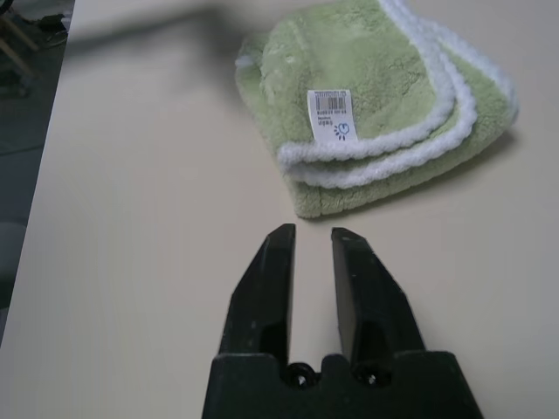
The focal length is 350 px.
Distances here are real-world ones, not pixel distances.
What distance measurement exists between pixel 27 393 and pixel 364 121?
220 millimetres

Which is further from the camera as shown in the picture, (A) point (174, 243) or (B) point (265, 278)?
(A) point (174, 243)

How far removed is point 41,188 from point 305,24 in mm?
216

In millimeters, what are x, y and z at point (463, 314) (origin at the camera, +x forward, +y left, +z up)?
(159, -88, -48)

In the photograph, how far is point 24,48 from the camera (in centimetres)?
167.3

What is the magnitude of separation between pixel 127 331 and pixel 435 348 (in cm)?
14.9

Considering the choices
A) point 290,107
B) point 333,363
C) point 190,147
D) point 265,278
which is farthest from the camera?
point 190,147

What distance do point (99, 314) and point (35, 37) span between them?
6.829 ft

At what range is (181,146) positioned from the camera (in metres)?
0.24

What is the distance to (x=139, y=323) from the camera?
0.583 feet

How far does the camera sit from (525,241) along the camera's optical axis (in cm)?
17.3

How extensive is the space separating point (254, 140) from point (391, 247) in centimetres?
11.6

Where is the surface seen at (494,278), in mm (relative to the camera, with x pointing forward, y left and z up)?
(166, -106, -33)

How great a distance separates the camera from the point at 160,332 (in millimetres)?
174

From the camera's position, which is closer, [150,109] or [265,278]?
[265,278]

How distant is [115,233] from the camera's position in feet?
0.69

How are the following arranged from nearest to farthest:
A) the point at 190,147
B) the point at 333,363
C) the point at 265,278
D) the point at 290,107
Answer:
the point at 333,363 < the point at 265,278 < the point at 290,107 < the point at 190,147

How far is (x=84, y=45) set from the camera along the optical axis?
33.8 centimetres

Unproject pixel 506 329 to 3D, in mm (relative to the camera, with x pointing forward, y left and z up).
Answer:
(154, -104, -53)

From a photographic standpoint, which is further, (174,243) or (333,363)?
(174,243)

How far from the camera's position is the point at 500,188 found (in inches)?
7.46

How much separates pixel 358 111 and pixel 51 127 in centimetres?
24.0

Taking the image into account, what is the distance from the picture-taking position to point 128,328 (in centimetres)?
17.7
